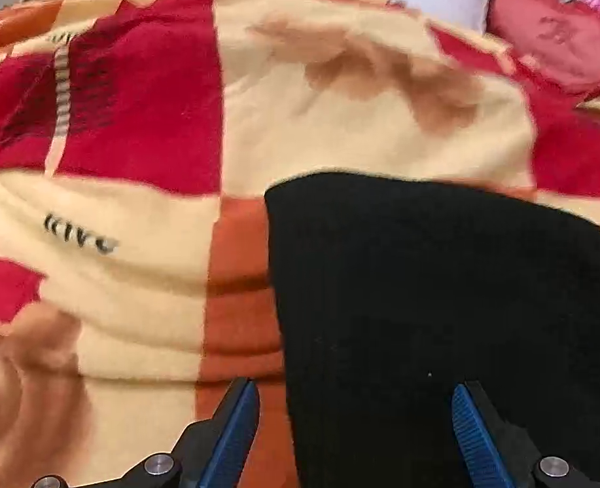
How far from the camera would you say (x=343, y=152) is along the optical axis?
0.878ft

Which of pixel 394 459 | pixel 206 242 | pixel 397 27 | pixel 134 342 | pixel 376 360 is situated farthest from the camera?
pixel 397 27

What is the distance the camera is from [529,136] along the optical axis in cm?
29.3

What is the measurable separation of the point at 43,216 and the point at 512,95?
366 mm

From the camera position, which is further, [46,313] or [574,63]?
[574,63]

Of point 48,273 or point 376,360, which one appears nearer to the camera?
point 376,360

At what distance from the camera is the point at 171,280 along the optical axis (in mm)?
197

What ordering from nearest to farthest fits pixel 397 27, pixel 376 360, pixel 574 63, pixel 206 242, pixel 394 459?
pixel 394 459, pixel 376 360, pixel 206 242, pixel 397 27, pixel 574 63

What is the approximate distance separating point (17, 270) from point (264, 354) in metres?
0.149

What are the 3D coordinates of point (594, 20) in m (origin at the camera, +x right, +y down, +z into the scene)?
(0.706, -0.605, 0.703)

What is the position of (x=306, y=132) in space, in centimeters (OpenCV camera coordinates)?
(0.3, -7.7, 27.1)

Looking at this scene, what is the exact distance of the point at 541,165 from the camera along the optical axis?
0.985 feet

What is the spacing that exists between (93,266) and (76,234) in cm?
2.3

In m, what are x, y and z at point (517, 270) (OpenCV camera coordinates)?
(0.099, 0.010, 0.165)

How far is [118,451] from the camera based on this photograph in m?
0.142

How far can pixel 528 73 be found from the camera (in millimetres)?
452

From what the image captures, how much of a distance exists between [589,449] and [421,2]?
773 millimetres

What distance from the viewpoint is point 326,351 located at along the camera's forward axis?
0.147 m

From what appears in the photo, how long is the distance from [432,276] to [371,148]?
5.34 inches

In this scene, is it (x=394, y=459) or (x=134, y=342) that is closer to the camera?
(x=394, y=459)

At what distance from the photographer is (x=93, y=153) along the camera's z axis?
0.252 metres

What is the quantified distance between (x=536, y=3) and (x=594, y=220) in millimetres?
748

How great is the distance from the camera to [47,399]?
149 millimetres
